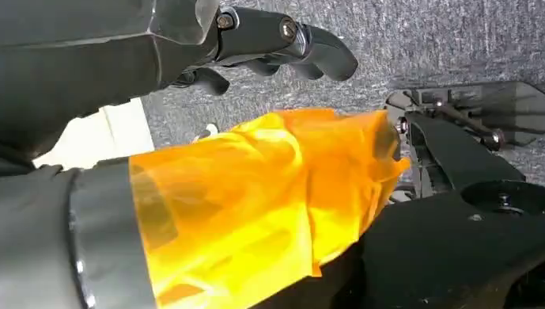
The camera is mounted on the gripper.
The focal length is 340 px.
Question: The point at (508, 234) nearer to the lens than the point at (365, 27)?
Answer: yep

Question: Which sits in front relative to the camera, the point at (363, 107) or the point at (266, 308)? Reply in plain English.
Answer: Between the point at (363, 107) and the point at (266, 308), the one closer to the camera is the point at (266, 308).

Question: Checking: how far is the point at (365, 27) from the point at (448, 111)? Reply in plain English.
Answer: A straight line from the point at (365, 27) to the point at (448, 111) would be 20.8 cm long.

